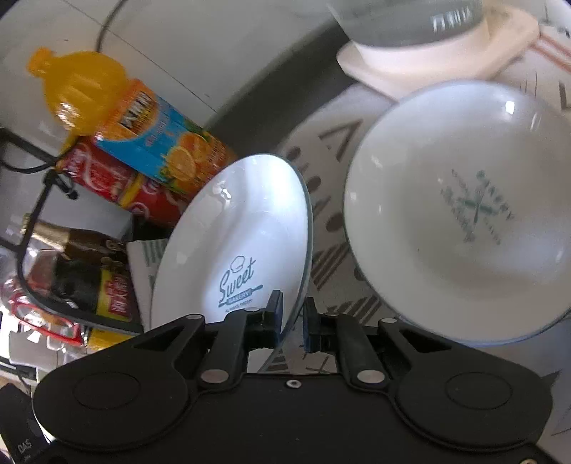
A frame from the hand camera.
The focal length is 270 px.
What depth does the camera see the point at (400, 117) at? about 0.164 metres
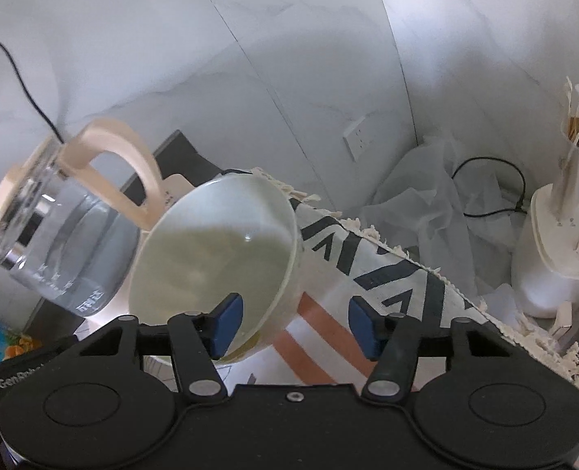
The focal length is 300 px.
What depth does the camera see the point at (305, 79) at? about 0.516 metres
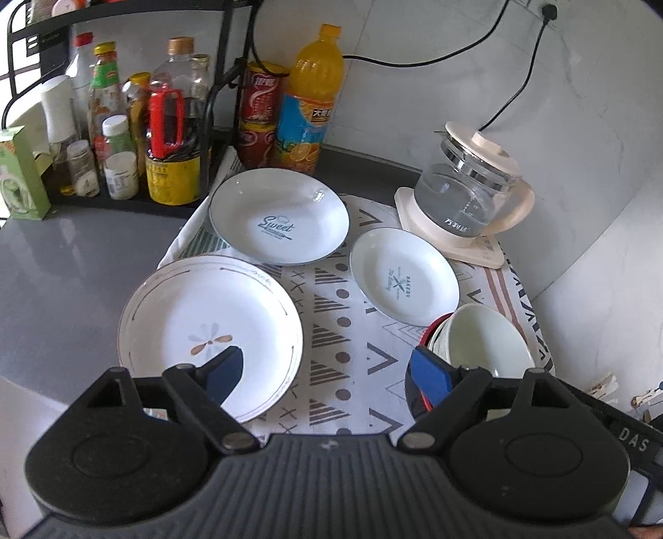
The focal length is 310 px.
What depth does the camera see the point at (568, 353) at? about 0.818 metres
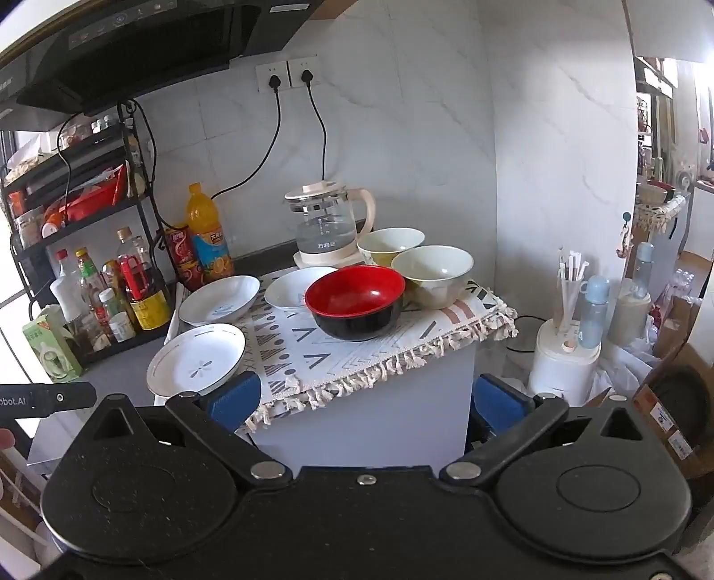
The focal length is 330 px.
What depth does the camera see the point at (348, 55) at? about 0.745 metres
